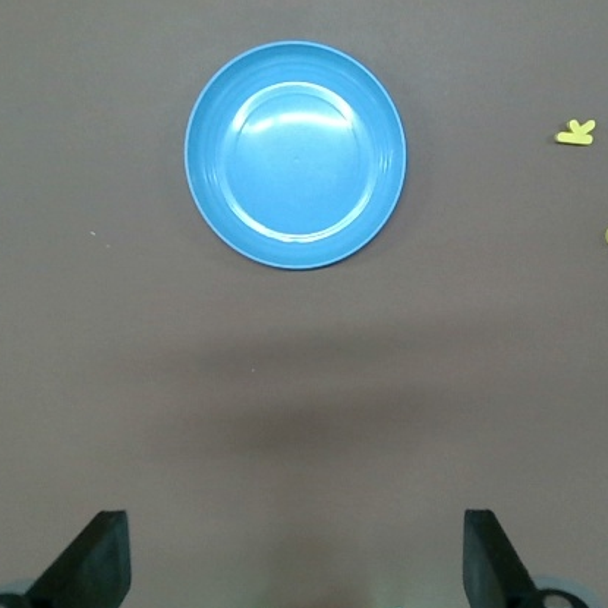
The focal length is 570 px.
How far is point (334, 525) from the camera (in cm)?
59.8
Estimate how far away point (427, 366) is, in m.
0.568
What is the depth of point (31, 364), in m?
0.557
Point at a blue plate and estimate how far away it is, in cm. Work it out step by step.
Pixel: (295, 148)
Edge pixels: (295, 41), (295, 267)
Apparent size = 267 - 41 = 226 px
Actual size ~ 19.7 cm
Depth = focal length * actual size / apparent size = 570 * 19.7 / 226 = 49.7 cm
